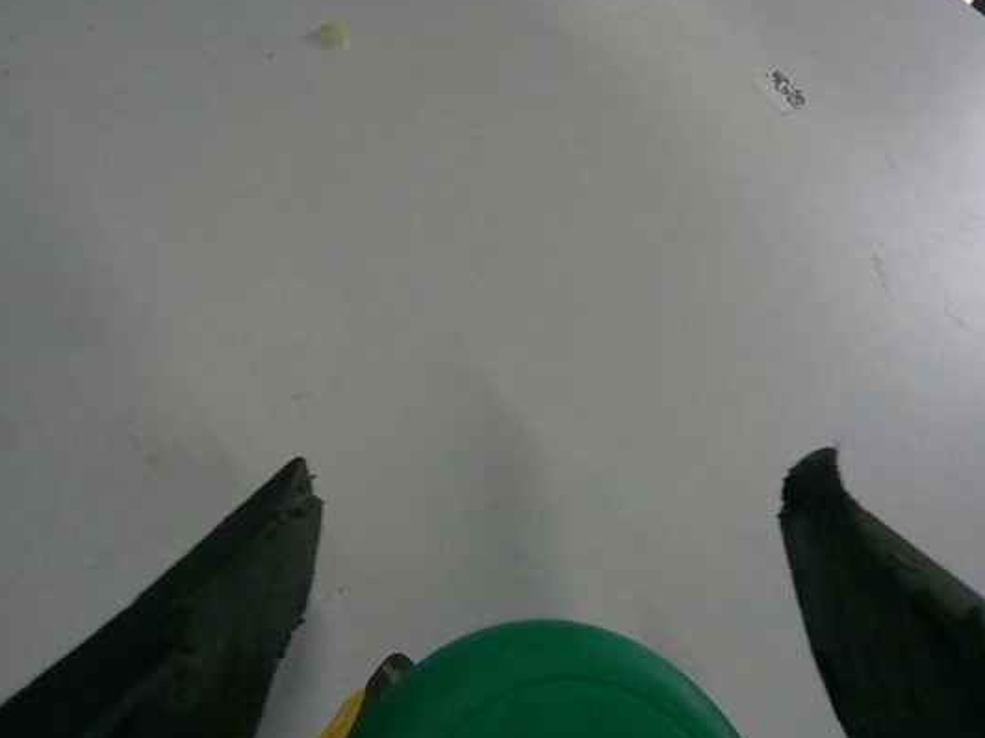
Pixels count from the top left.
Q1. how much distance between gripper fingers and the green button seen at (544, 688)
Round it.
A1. About 3 cm.

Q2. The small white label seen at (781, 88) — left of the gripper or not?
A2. no

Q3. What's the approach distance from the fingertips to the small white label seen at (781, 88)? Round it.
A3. 19 cm.

